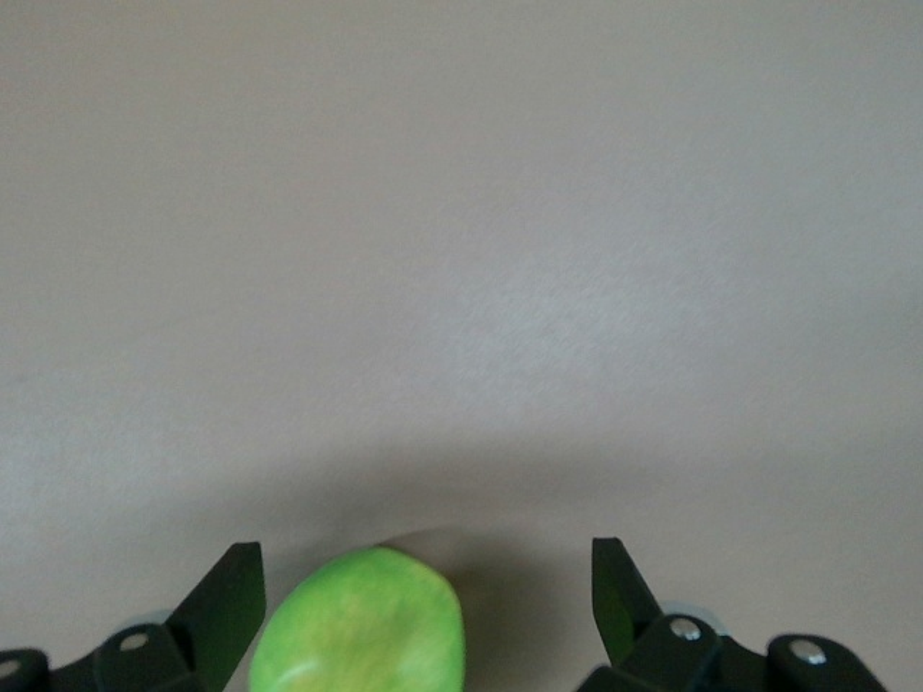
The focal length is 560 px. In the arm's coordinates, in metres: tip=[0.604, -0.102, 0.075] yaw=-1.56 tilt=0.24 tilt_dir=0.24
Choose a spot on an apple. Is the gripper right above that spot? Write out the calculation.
Apple: at (369, 623)
Going straight down, the gripper lands at: (448, 507)
Error right in the picture ≈ -0.023 m
Error up in the picture ≈ -0.032 m
Picture right, in the arm's axes = (cos(yaw), sin(yaw)) = (cos(-1.56), sin(-1.56)) = (0.011, -1.000)
Picture up, in the arm's axes = (-sin(yaw), cos(yaw)) = (1.000, 0.011)
Move = error right × picture right + error up × picture up = -0.023 × (0.011, -1.000) + (-0.032) × (1.000, 0.011) = (-0.032, 0.023) m
New position = tip + move = (0.604, -0.102) + (-0.032, 0.023) = (0.572, -0.079) m
Distance to move = √((-0.032)² + 0.023²) = 0.039 m
Lined up (within 0.02 m)? 0.039 ≥ 0.02, so no
